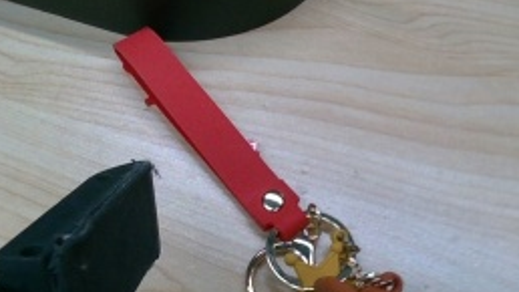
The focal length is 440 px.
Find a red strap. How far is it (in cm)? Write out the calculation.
Pixel: (176, 93)
Edge pixels: (195, 149), (228, 120)
Apparent size = sqrt((228 - 195)^2 + (149 - 120)^2) = 44 px
Real size ≈ 1.6 cm
Depth = focal length * real size / apparent size = 440 * 1.6 / 44 = 16.0 cm
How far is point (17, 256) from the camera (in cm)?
6.1
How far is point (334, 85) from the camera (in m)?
0.187
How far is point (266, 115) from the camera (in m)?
0.178
